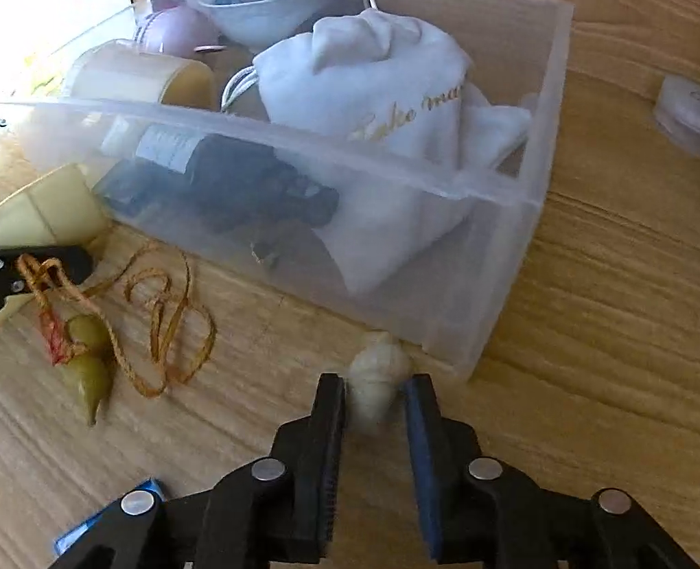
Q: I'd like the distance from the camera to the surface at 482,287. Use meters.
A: The depth is 0.091 m.
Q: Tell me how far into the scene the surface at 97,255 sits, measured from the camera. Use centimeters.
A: 17.3 cm.
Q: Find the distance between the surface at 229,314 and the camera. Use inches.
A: 6.0 in.
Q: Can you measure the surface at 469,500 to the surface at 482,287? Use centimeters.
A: I'd say 4.6 cm.
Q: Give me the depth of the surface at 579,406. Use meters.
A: 0.121 m.
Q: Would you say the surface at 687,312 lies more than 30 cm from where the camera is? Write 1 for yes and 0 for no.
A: 0
